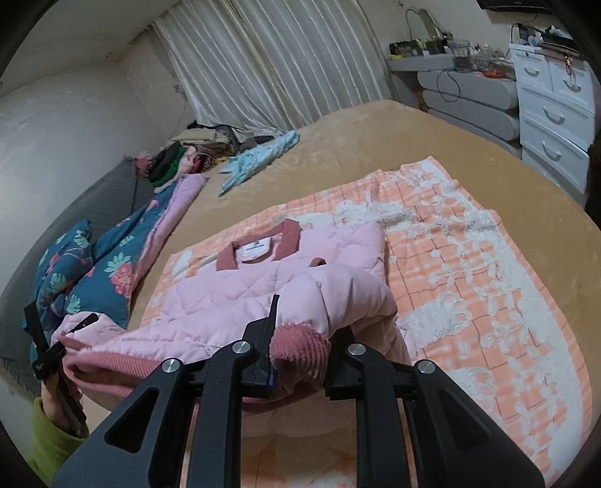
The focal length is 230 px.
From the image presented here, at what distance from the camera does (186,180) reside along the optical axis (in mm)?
1404

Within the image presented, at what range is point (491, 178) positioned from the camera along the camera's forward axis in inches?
15.02

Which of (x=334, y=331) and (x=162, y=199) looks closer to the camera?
(x=334, y=331)

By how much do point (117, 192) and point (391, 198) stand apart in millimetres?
2061

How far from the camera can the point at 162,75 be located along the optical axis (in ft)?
6.171

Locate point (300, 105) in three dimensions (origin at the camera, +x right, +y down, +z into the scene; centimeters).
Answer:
(1.9, -160.3, 225.8)

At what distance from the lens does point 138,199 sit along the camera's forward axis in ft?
5.467

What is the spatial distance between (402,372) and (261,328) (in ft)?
0.187

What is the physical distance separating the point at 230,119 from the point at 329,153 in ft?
6.686

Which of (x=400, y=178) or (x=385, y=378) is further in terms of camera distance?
(x=400, y=178)

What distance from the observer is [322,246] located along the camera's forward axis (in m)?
0.403

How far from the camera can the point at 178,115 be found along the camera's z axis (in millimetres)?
2247

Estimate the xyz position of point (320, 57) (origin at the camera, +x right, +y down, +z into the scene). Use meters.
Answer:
(0.236, -2.044, 1.852)

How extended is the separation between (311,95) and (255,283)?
2.503 m

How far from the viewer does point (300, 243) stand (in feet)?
1.584

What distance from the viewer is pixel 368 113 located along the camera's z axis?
1.098 meters

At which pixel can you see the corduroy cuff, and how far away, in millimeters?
[300, 349], 68 millimeters

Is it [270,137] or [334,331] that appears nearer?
[334,331]
